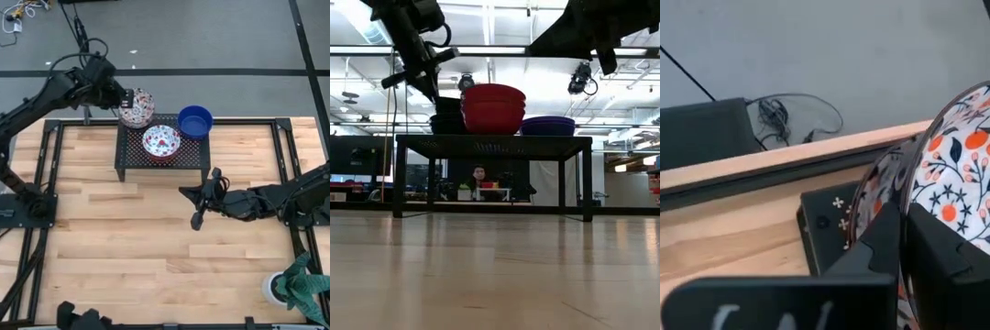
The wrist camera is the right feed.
- Tell me the distance between point (857, 120) and point (960, 188). Measure in centimeters. Number only.
= 112.9
- Where along the depth axis is point (915, 259), counting from the camera, in centimeters? Number only.
= 8.1
- Depth order question: does point (857, 120) come after point (960, 188) going away from the camera?
= Yes
- Quick one: point (842, 83) or point (792, 184), which is farther out from the camera?
= point (842, 83)
- What's the range from the camera to point (983, 94), in centimeters? Number only.
= 12.6
- What's the camera's distance to point (679, 61), in centimeters? Number only.
= 123.1
